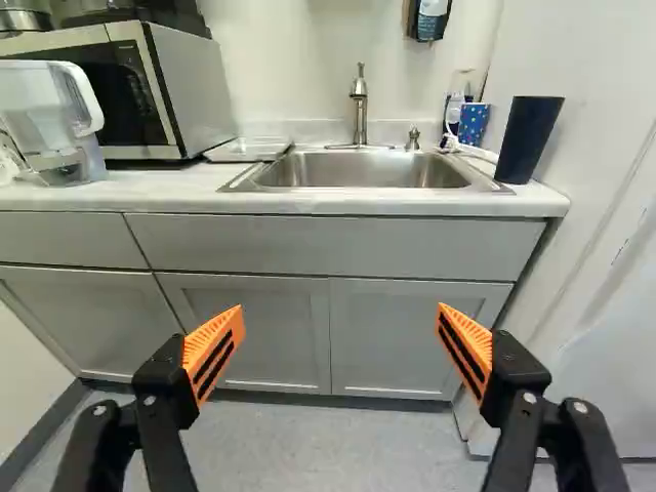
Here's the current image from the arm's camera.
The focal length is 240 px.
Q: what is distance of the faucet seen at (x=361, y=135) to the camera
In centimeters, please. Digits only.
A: 87.3
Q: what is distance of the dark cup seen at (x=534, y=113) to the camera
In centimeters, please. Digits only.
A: 46.4
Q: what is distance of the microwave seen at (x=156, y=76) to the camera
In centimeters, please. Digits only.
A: 56.2
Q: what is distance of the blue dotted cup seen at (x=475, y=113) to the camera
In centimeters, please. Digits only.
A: 76.5
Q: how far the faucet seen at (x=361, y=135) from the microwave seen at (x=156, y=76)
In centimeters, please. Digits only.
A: 59.9
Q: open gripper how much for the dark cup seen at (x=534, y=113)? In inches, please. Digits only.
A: 3.1
